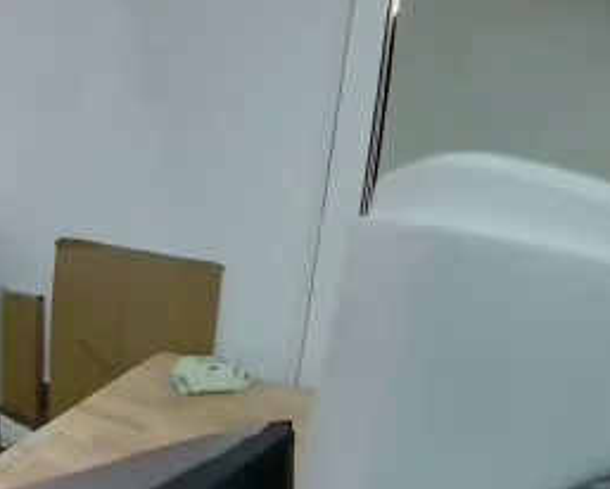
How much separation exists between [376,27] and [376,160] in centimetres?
39.9

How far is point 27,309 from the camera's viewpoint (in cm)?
112.5

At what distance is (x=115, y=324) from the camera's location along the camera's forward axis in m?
1.057

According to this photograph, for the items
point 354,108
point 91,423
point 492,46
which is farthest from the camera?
point 492,46

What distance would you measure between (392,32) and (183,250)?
987mm

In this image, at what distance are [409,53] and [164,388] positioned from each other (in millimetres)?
1223

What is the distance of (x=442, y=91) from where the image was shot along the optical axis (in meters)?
1.079

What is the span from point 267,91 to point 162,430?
0.895 metres

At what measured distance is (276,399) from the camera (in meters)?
0.793

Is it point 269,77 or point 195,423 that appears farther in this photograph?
point 269,77

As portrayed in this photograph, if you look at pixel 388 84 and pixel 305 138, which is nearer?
pixel 305 138

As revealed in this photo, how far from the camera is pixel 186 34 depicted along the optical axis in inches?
40.76

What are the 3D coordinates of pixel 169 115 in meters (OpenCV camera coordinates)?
(-0.418, -0.401, 1.045)

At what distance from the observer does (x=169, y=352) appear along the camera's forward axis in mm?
1035

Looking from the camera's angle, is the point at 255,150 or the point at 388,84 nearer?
the point at 255,150

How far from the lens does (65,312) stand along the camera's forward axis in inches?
42.72

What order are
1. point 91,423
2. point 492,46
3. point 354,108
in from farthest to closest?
point 492,46 → point 354,108 → point 91,423

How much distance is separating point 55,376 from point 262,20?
1371 mm

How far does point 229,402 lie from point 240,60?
93.8 cm

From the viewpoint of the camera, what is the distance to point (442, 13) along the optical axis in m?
1.074

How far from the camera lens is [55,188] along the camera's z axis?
44.00 inches

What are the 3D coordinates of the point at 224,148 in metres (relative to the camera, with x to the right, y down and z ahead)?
(-0.235, -0.280, 1.016)

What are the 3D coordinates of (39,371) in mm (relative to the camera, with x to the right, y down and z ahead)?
(-994, 463, 1122)
